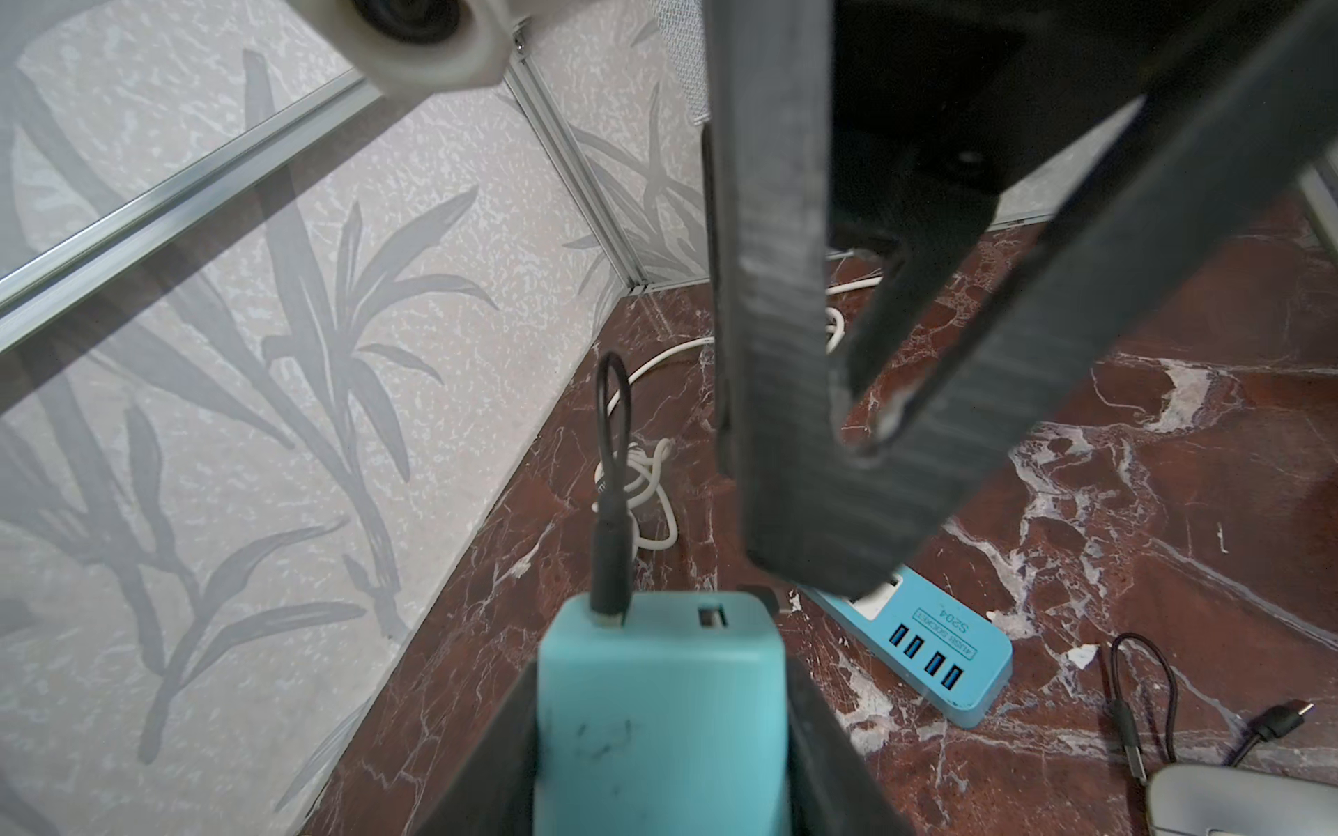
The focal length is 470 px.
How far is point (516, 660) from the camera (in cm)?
43.0
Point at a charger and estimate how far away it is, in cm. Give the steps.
Position in the image: (917, 628)
Edges: (884, 663), (946, 592)
Span in pixels = sqrt((946 - 884)^2 + (663 - 592)^2) = 94 px
Real span: about 5.4 cm
Depth = focal length * real span / span in pixels = 470 * 5.4 / 94 = 27.0 cm
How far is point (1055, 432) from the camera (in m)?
0.34
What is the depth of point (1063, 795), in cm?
23.3
